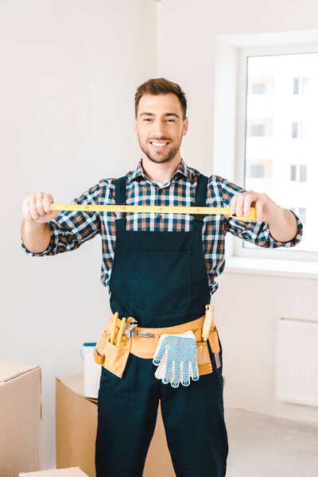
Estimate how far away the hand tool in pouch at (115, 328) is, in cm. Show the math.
Edges: (116, 312), (112, 344)
Actual span ≈ 10.7 cm
Apparent span = √((116 − 112)² + (344 − 312)²) = 32 px
Focal length ≈ 540 px
Distance from the camera = focal length × actual span ÷ apparent span = 540 × 10.7 ÷ 32 = 180.6 cm
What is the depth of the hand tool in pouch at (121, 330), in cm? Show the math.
Edges: (122, 318), (119, 346)
Actual span ≈ 9.2 cm
Apparent span = √((122 − 119)² + (346 − 318)²) = 28 px
Distance from the camera = focal length × actual span ÷ apparent span = 540 × 9.2 ÷ 28 = 177.4 cm
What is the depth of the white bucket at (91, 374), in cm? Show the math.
Edges: (89, 342), (93, 400)
Actual span ≈ 24.1 cm
Apparent span = √((93 − 89)² + (400 − 342)²) = 58 px
Distance from the camera = focal length × actual span ÷ apparent span = 540 × 24.1 ÷ 58 = 224.4 cm
